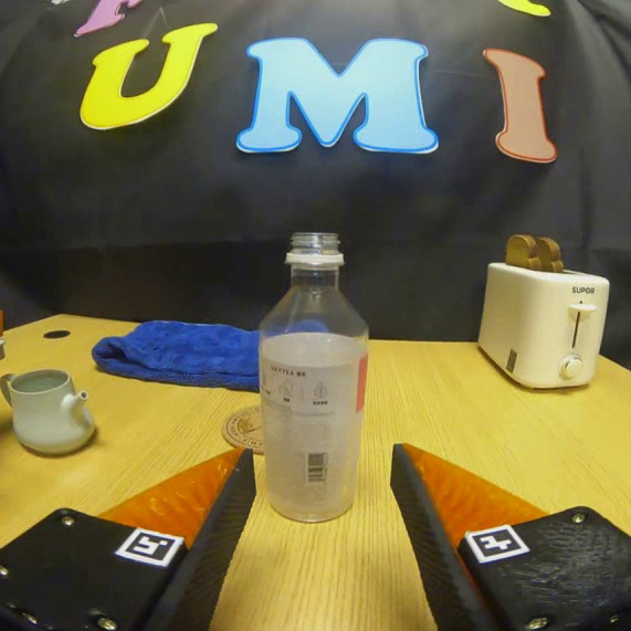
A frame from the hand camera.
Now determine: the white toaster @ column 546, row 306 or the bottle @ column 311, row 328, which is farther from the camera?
The white toaster
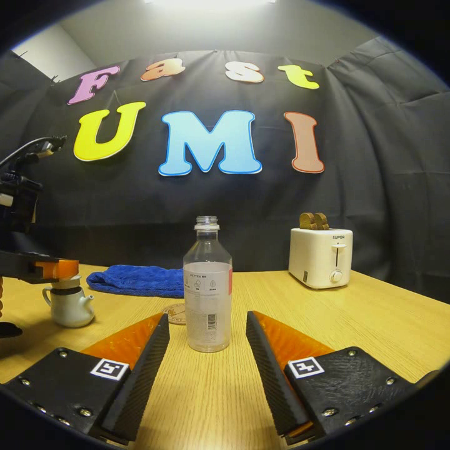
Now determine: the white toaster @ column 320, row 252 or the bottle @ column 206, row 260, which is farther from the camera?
The white toaster
